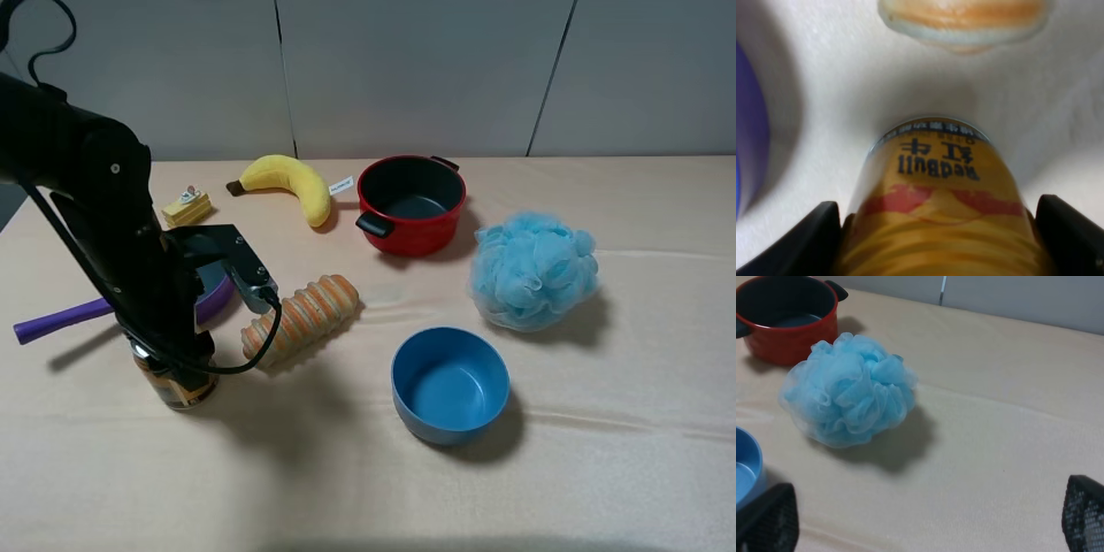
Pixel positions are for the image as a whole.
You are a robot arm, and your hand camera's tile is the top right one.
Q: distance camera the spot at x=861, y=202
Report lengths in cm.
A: 9.9 cm.
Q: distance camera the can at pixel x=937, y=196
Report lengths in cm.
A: 8.8 cm.
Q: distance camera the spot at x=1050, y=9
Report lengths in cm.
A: 13.5 cm.
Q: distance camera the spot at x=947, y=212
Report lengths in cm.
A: 8.4 cm.
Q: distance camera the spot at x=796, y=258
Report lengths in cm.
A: 7.8 cm.
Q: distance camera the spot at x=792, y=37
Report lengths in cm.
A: 13.8 cm.
